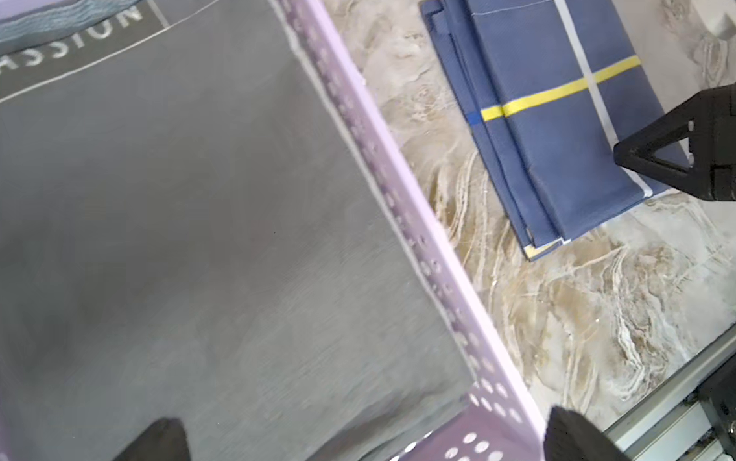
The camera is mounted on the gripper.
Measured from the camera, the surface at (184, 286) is 9.1 in away.
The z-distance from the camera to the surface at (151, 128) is 9.1 in.
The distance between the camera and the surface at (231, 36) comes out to 9.4 in.
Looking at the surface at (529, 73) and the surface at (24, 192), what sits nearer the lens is the surface at (24, 192).
